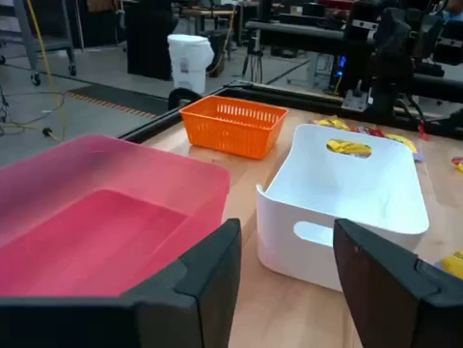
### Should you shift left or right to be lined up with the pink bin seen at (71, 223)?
Left

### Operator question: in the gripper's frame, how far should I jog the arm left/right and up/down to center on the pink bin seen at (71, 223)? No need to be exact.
0.21 metres left, 0.10 metres down

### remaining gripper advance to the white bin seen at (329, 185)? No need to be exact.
0.30 metres

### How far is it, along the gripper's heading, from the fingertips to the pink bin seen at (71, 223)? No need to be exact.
0.19 metres

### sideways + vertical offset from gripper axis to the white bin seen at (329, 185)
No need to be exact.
0.08 metres right, 0.10 metres down

